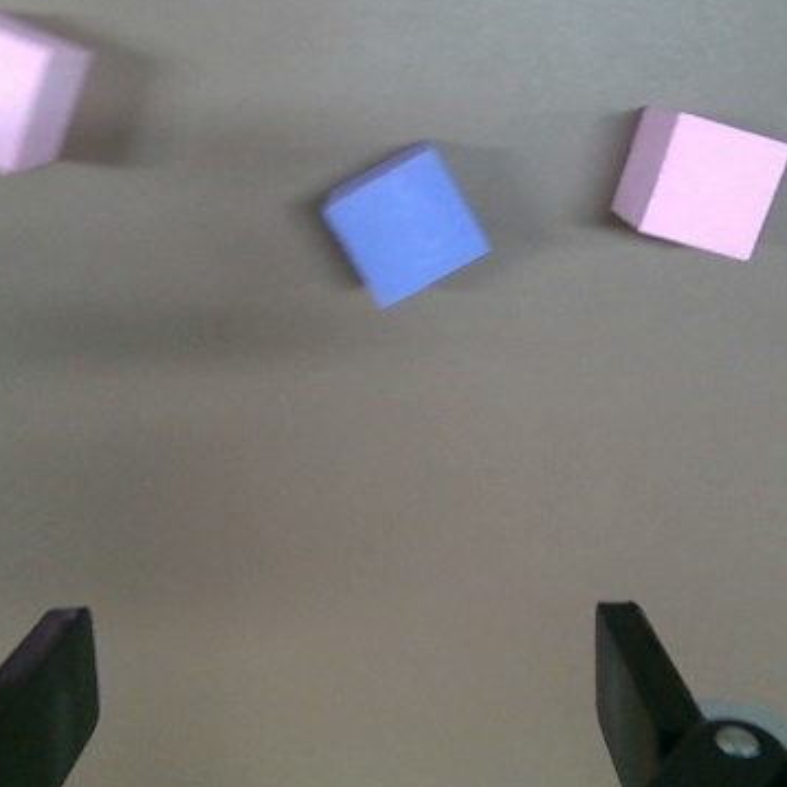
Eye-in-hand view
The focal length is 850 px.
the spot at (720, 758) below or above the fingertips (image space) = Below
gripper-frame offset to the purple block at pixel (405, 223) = Right by 1.4 cm, up by 7.0 cm and forward by 26.0 cm
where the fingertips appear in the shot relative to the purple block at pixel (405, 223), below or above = Below
